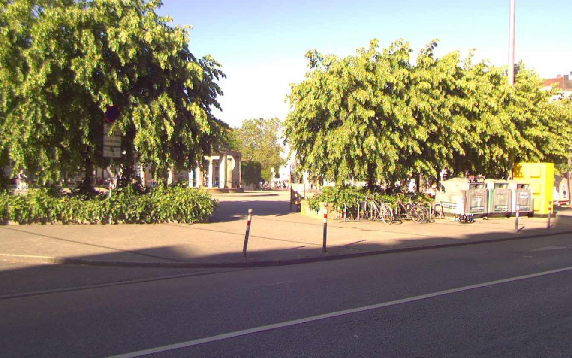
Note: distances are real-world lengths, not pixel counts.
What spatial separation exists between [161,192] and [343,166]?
22.3 ft

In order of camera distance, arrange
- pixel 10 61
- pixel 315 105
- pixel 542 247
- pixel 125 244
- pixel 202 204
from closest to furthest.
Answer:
pixel 125 244, pixel 542 247, pixel 10 61, pixel 202 204, pixel 315 105

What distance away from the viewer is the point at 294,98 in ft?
59.4

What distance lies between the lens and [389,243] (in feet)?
34.5

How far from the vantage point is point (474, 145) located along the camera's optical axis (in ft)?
62.1

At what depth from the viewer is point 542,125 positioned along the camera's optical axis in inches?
801

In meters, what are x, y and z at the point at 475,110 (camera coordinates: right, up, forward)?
(8.37, 2.93, 19.09)

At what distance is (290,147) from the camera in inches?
695

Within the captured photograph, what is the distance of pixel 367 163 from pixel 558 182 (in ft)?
80.5

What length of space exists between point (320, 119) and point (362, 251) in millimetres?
7839

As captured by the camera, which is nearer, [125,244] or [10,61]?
[125,244]

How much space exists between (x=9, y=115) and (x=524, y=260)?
42.9ft

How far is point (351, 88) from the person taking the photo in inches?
627

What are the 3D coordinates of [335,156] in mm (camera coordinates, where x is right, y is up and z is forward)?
(1958, 889, 17147)

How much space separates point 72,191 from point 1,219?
2.14 m

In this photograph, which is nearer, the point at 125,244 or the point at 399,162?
the point at 125,244

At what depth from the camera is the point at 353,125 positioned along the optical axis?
15.4m

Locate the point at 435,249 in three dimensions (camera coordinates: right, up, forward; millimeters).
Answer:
(3457, -1569, 10004)

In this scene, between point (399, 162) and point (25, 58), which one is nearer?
point (25, 58)

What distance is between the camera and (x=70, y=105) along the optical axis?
39.3ft

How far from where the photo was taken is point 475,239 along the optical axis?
39.9 ft

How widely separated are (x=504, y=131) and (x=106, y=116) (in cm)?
1635

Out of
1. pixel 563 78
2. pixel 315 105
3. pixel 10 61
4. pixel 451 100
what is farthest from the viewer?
pixel 563 78
